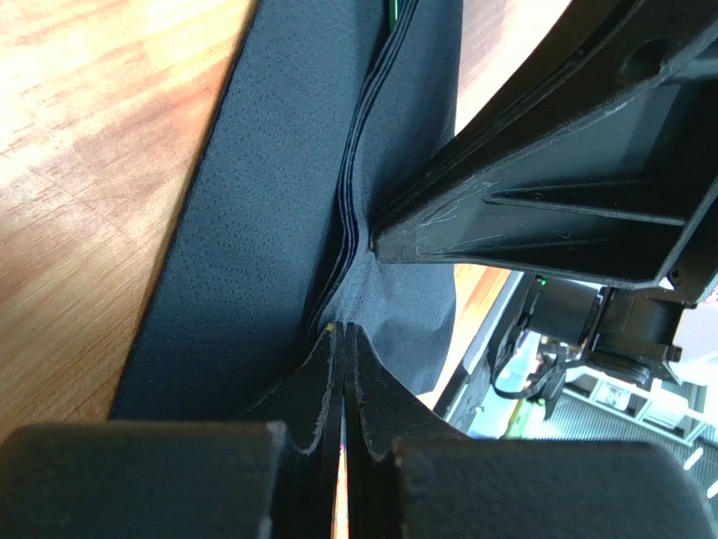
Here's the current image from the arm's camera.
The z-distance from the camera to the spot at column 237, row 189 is 96 millimetres.
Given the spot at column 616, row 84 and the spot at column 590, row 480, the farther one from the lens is the spot at column 616, row 84.
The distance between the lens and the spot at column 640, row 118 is 115 millimetres.
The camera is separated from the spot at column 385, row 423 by 75 millimetres.
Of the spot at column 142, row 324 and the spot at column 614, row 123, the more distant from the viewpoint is the spot at column 614, row 123.
